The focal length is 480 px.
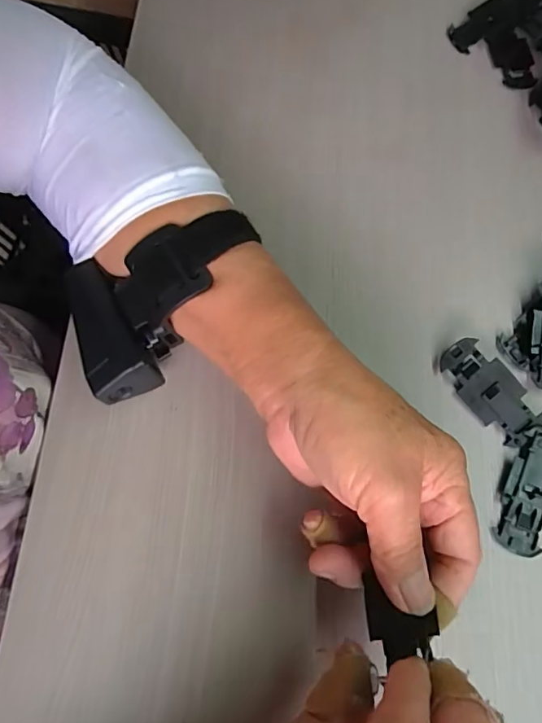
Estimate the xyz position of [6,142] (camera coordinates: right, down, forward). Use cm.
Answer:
(-11.7, -10.1, 23.4)

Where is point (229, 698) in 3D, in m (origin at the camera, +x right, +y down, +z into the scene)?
(-0.016, 0.153, 0.244)

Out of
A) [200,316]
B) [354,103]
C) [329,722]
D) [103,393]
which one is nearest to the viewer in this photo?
[329,722]

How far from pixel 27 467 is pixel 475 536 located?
0.224 m

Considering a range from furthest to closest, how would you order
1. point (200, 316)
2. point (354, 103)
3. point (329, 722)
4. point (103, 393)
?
point (354, 103)
point (103, 393)
point (200, 316)
point (329, 722)

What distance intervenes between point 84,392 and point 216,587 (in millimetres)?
120

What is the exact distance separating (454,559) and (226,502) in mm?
118

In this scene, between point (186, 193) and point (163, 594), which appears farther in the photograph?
point (163, 594)

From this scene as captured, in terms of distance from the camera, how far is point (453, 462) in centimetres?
20.1

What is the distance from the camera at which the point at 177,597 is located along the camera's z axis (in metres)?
0.261

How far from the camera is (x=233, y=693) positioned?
24.5 centimetres

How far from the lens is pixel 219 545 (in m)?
0.263

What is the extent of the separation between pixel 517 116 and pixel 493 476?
246 millimetres

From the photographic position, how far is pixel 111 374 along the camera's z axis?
244mm

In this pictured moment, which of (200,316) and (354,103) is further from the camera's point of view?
(354,103)

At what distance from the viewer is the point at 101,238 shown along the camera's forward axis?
24.5cm

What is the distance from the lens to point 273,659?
247 mm

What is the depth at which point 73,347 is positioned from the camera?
0.267m

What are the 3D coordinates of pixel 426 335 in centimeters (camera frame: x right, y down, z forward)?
(9.4, -1.7, 27.6)

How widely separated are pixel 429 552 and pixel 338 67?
31.3 centimetres

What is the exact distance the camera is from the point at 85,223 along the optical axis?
0.804 feet

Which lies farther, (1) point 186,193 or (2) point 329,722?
(1) point 186,193

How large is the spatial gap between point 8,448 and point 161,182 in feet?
0.479
